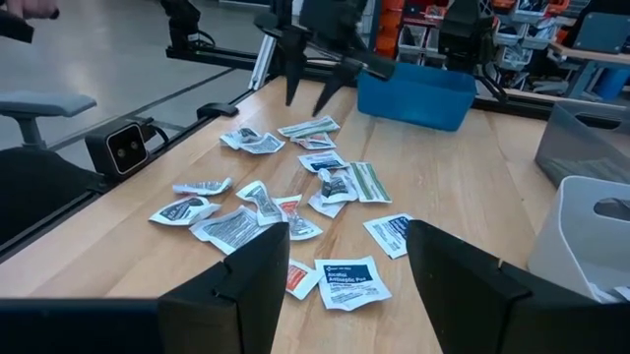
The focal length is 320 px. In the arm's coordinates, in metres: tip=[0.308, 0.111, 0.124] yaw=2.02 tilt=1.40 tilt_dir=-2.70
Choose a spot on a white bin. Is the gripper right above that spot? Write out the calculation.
White bin: at (596, 244)
Spot straight below the gripper: below the picture
Gap right in the picture: about 0.234 m
Gap up in the picture: about 0.121 m
Picture right, in the arm's axes = (cos(yaw), sin(yaw)) = (cos(2.02), sin(2.02)) = (-0.434, 0.901)
Picture up, in the arm's axes = (-sin(yaw), cos(yaw)) = (-0.901, -0.434)
Move = gap right * picture right + gap up * picture up = 0.234 * (-0.434, 0.901) + 0.121 * (-0.901, -0.434) = (-0.211, 0.158) m
New position = tip + move = (0.308, 0.111) + (-0.211, 0.158) = (0.097, 0.269) m
Distance to move = sqrt((-0.211)^2 + 0.158^2) = 0.264 m
Lined up (within 0.02 m)? 0.264 >= 0.02, so no
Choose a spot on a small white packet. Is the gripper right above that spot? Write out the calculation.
Small white packet: at (352, 286)
Spot straight below the gripper: below the picture
Gap right in the picture: about 0.022 m
Gap up in the picture: about 0.084 m
Picture right, in the arm's axes = (cos(yaw), sin(yaw)) = (cos(2.02), sin(2.02)) = (-0.434, 0.901)
Picture up, in the arm's axes = (-sin(yaw), cos(yaw)) = (-0.901, -0.434)
Move = gap right * picture right + gap up * picture up = 0.022 * (-0.434, 0.901) + 0.084 * (-0.901, -0.434) = (-0.085, -0.017) m
New position = tip + move = (0.308, 0.111) + (-0.085, -0.017) = (0.223, 0.094) m
Distance to move = sqrt((-0.085)^2 + (-0.017)^2) = 0.087 m
Lined up (within 0.02 m)? 0.087 >= 0.02, so no
